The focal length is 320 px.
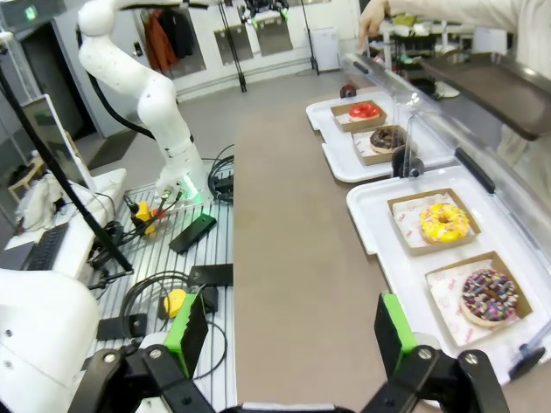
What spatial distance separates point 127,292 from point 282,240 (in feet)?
1.462

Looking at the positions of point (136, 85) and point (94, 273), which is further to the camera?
point (94, 273)

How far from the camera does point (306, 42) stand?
11.977 feet

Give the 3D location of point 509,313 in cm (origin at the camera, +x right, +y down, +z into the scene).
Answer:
(33.2, 15.1, 34.3)

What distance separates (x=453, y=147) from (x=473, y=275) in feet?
0.648

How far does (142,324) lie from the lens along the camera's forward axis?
68.6cm

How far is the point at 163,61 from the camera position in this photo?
3.452m

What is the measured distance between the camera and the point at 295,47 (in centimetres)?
368.1

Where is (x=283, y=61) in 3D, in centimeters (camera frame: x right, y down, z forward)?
(10.6, -187.0, 379.1)

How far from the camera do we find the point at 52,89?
3.310 meters

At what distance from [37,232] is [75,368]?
1.087 metres

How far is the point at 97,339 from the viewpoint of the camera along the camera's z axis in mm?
665

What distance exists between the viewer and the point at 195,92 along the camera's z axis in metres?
3.930

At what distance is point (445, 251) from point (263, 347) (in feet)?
1.122

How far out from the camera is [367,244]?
0.523 metres

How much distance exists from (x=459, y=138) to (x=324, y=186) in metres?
0.343

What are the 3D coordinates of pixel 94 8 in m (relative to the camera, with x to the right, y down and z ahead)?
(-0.481, -0.530, 0.623)

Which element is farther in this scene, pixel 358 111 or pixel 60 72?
pixel 60 72

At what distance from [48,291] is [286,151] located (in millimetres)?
694

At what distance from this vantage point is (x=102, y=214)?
997 mm

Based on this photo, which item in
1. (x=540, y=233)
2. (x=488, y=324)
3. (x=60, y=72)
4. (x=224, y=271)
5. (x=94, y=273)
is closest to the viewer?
(x=540, y=233)

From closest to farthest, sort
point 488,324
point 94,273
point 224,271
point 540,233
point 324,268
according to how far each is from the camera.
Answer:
point 540,233 → point 488,324 → point 324,268 → point 224,271 → point 94,273

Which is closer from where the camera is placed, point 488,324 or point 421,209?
point 488,324
